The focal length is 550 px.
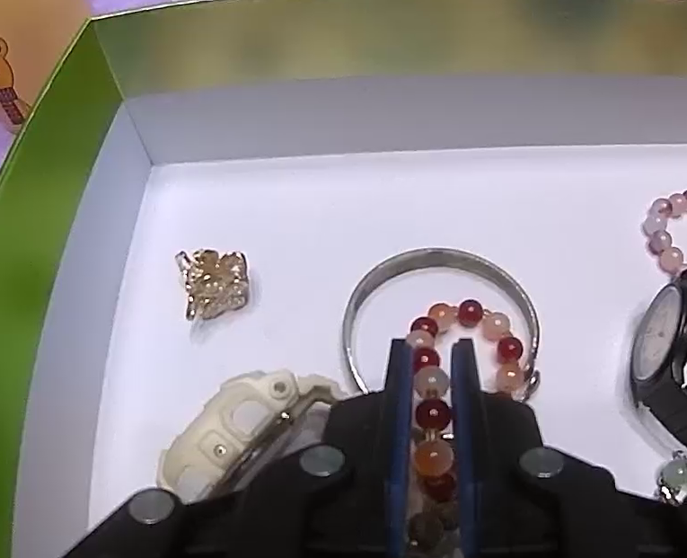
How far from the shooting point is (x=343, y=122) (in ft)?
0.63

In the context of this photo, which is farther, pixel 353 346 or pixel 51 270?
pixel 353 346

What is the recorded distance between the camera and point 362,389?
158 millimetres

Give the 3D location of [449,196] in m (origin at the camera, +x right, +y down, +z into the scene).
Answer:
(0.037, -0.029, 0.192)

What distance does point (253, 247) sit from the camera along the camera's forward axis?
188 millimetres

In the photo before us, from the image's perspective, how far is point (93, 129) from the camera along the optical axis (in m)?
0.16

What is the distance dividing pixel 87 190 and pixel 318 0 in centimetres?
9.3

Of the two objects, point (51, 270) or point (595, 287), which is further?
point (595, 287)

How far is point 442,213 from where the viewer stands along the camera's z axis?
7.43 inches

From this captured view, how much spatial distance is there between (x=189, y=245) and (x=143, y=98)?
5.5cm

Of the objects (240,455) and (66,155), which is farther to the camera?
(66,155)

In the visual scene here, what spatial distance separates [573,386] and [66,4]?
25.7 cm

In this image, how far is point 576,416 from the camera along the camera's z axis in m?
0.15

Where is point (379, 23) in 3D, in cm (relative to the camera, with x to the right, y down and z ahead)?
(0.9, -7.7, 15.5)

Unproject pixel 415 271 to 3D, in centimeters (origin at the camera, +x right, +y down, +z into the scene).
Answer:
(2.3, -0.2, 17.8)

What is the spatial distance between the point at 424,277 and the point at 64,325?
0.371 feet

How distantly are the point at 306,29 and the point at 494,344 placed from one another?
0.11 metres

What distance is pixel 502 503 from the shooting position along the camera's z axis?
7.5 cm

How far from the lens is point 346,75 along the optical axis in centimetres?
17.3

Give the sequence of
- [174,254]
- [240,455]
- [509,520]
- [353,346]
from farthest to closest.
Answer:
[174,254], [353,346], [240,455], [509,520]

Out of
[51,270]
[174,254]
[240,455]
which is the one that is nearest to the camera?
[240,455]

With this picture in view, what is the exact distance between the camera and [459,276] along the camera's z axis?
176mm

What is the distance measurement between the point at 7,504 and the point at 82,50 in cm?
13.0
